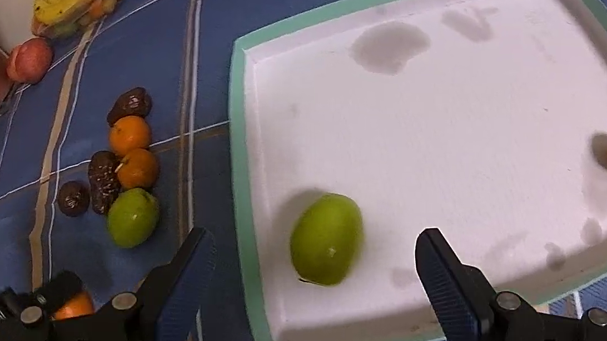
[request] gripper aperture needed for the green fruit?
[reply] Something like 0.037 meters.
